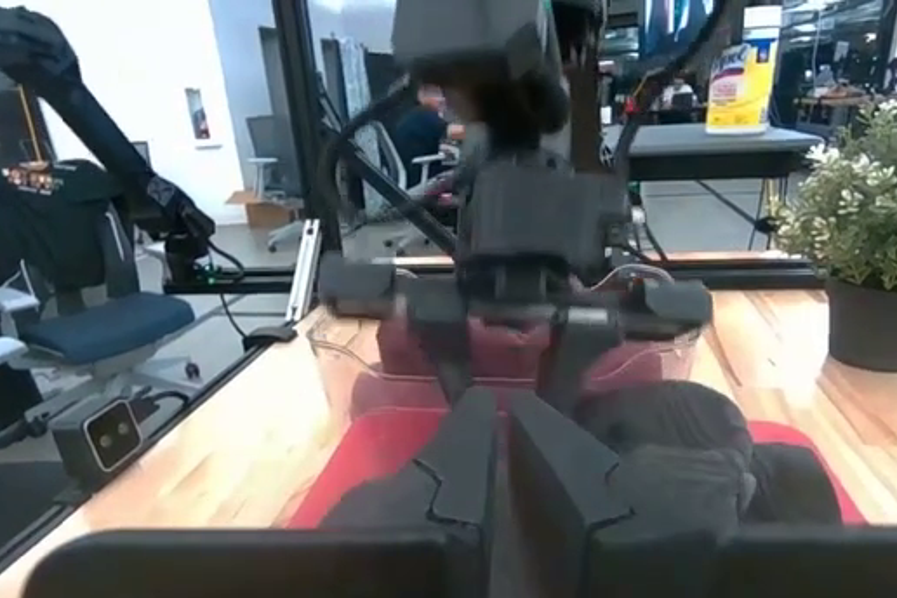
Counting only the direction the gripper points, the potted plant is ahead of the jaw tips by 309 mm.
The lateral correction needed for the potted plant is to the right.
